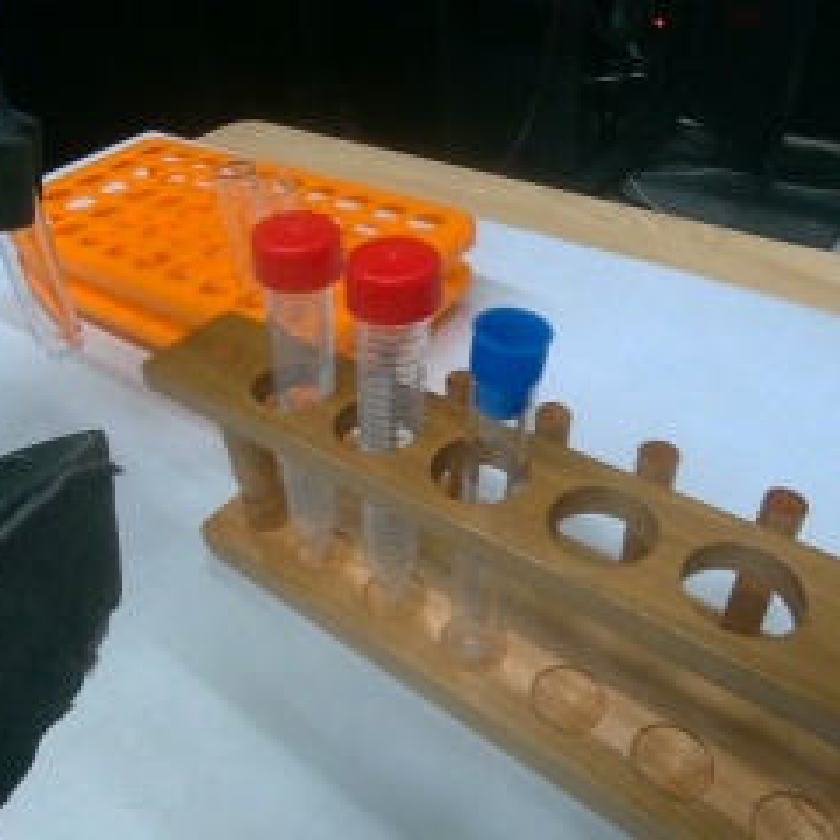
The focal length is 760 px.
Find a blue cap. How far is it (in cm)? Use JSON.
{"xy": [509, 330], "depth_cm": 15.4}
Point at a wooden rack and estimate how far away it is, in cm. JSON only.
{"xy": [722, 726], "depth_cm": 19.6}
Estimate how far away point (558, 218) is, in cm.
49.3
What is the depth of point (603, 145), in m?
1.784
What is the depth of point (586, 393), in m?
0.326
